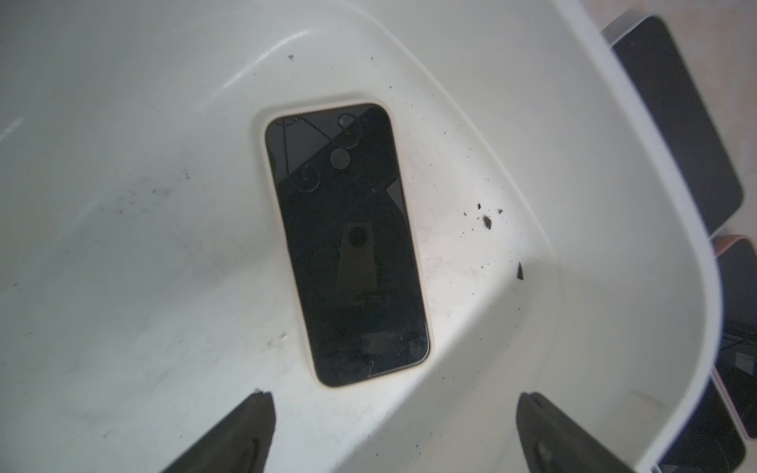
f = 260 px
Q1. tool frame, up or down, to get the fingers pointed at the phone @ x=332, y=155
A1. Up

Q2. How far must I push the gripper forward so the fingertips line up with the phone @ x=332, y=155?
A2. Approx. 9.1 cm

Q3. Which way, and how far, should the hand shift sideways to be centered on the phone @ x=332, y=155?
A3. 3.0 cm to the left

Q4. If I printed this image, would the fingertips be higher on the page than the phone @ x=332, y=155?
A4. No

